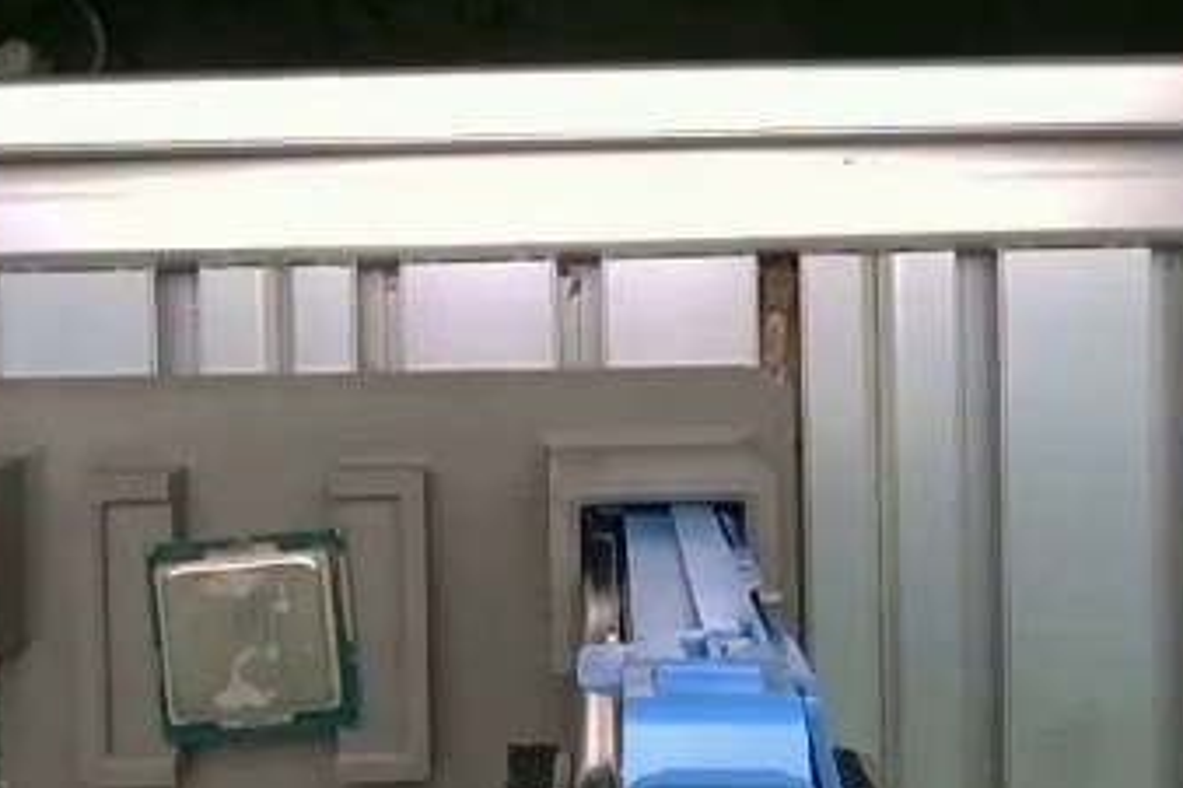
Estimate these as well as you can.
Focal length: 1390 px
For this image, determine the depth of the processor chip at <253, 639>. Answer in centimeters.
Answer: 25.6 centimeters.
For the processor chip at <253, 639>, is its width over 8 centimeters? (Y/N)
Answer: N.
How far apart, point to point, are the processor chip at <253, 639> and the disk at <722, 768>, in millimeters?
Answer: 155 millimeters.
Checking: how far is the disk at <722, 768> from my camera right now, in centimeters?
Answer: 12.4 centimeters.
